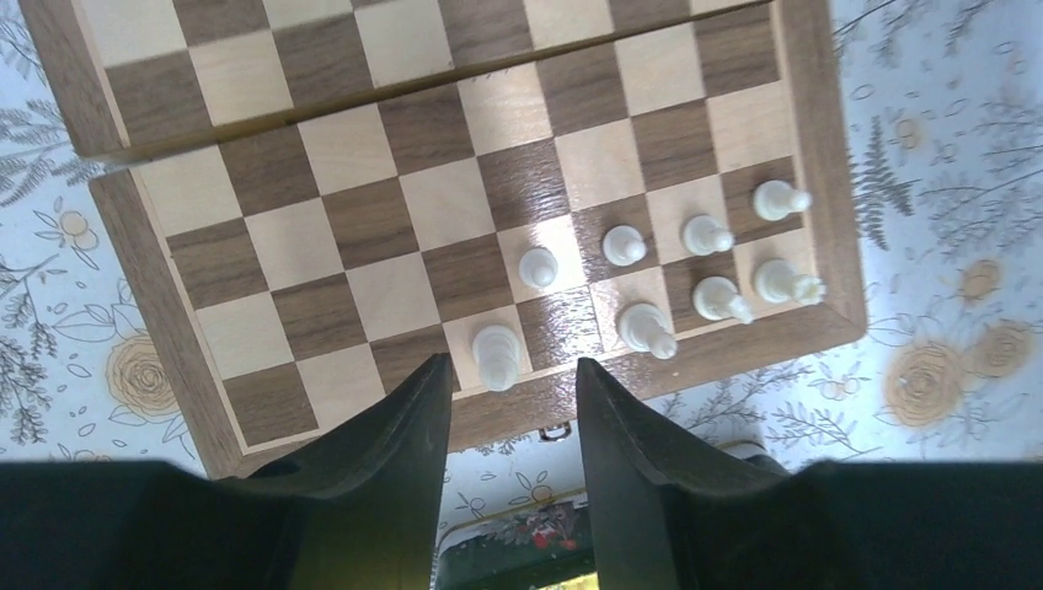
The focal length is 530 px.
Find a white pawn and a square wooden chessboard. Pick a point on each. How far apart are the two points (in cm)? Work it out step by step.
White pawn: pixel (646, 334), depth ≈ 21.0 cm
Square wooden chessboard: pixel (324, 239), depth ≈ 20.5 cm
Difference in the image plane ≈ 13.2 cm
Depth difference = 21.0 - 20.5 = 0.5 cm
Distance = √(difference in the image plane² + depth difference²) = √(13.2² + 0.5²) = 13.2 cm
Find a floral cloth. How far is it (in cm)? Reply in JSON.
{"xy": [925, 392], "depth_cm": 26.2}
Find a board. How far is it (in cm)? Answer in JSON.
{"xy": [178, 73], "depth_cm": 19.1}
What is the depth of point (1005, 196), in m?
0.246
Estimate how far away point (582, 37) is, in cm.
19.7
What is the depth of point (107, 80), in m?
0.190
